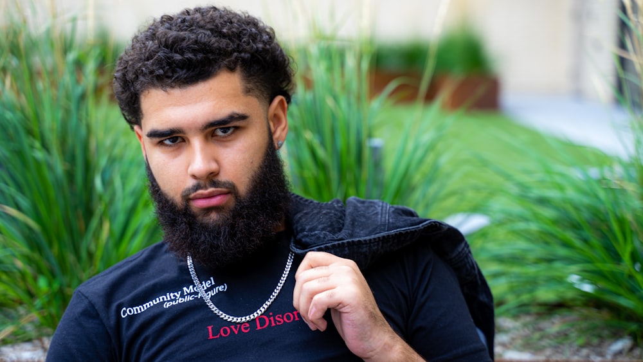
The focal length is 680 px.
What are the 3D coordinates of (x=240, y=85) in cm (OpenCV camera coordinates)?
(-22, -26, 187)

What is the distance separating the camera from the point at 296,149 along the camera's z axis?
3.25 m

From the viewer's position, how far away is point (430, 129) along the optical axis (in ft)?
12.5

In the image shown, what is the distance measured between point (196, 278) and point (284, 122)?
540 millimetres

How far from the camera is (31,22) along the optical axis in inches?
140

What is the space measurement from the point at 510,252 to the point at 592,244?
1.32 feet

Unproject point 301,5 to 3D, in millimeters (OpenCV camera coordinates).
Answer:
(-103, -892, 3432)

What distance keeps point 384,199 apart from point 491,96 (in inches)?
345

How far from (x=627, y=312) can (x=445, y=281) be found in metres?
1.57

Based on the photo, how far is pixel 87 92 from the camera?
129 inches

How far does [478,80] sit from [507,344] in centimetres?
826

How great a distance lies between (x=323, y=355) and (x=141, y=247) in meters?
1.46

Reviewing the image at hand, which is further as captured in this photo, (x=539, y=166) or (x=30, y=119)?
(x=539, y=166)

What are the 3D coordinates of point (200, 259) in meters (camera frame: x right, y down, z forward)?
(-0.33, 0.22, 1.87)

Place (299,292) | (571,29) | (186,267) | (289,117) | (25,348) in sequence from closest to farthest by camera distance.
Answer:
(299,292) < (186,267) < (25,348) < (289,117) < (571,29)

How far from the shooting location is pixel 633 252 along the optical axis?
115 inches

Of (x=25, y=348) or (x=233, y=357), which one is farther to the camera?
(x=25, y=348)

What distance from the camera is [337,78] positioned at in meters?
3.42

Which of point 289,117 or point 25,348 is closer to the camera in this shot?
point 25,348

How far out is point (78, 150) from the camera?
3051mm

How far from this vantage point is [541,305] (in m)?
3.41

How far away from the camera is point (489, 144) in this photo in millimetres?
8500

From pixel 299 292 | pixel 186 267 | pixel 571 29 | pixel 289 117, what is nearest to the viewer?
pixel 299 292
